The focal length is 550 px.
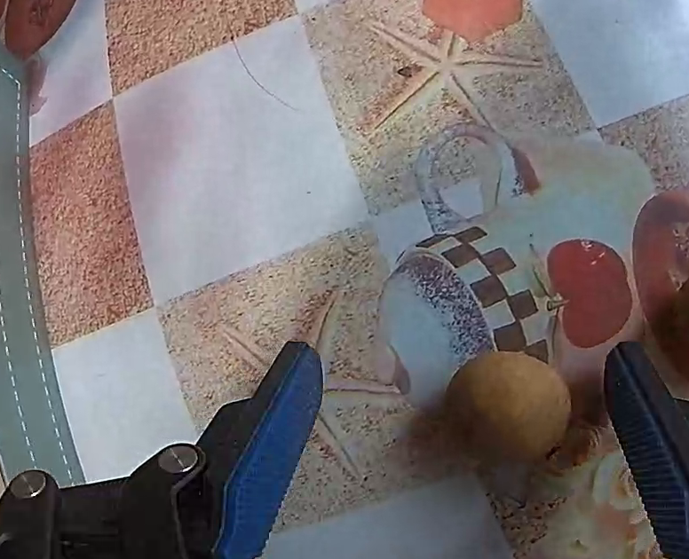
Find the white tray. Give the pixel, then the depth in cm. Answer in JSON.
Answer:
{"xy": [5, 242], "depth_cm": 13.8}

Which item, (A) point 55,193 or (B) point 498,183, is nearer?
(B) point 498,183

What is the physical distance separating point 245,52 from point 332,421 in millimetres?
104

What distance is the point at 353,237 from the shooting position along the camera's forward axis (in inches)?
5.37

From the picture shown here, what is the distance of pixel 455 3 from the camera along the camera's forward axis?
0.139 metres

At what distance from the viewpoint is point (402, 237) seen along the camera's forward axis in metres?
0.134

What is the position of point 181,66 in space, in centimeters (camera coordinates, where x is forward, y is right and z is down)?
(15.2, -5.1, -6.1)

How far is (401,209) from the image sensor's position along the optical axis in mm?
135

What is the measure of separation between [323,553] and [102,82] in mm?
151

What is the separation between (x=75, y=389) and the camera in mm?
147

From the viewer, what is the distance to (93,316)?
0.487 feet

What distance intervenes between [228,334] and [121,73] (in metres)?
0.089

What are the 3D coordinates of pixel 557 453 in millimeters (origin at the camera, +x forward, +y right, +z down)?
(121, 49, 44)

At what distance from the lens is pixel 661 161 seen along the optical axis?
0.123m

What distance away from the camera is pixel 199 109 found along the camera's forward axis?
14.9 centimetres

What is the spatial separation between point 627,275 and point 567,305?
1.7 cm

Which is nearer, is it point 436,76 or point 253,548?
point 253,548

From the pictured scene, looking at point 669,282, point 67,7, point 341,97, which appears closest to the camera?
point 669,282

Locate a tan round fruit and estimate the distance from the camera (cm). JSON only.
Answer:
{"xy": [507, 405], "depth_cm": 10.4}
